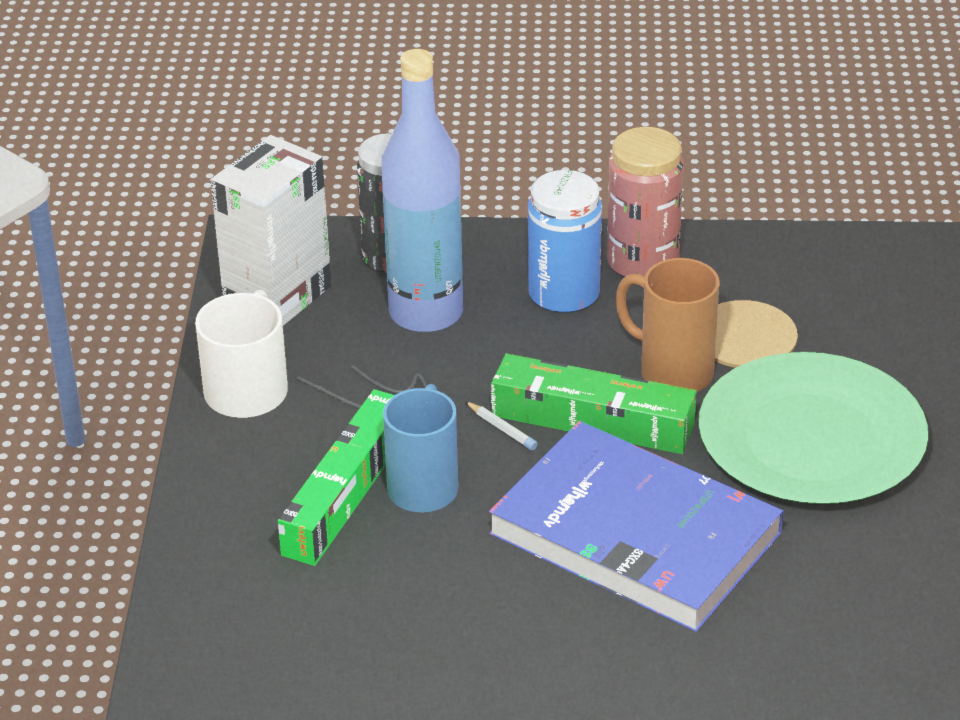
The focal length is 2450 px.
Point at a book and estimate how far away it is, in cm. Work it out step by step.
Pixel: (637, 524)
Endpoints: (529, 471), (745, 573)
Size in pixels = √((745 - 529)² + (573 - 471)²) = 239 px
Physical size ≈ 22.3 cm
Depth = focal length · physical size / size in pixels = 2450 · 22.3 / 239 = 228.6 cm
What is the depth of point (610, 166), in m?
2.458
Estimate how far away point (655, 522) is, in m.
2.206
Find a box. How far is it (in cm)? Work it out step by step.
Pixel: (273, 225)
Endpoints: (264, 139), (276, 304)
Size in pixels = √((276 - 264)² + (304 - 139)²) = 165 px
Physical size ≈ 16.4 cm
Depth = focal length · physical size / size in pixels = 2450 · 16.4 / 165 = 243.5 cm
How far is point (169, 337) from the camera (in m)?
3.716
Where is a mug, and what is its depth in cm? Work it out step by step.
Pixel: (242, 354)
Endpoints: (235, 294), (249, 416)
Size in pixels = √((249 - 235)² + (416 - 294)²) = 123 px
Physical size ≈ 12.0 cm
Depth = focal length · physical size / size in pixels = 2450 · 12.0 / 123 = 239.0 cm
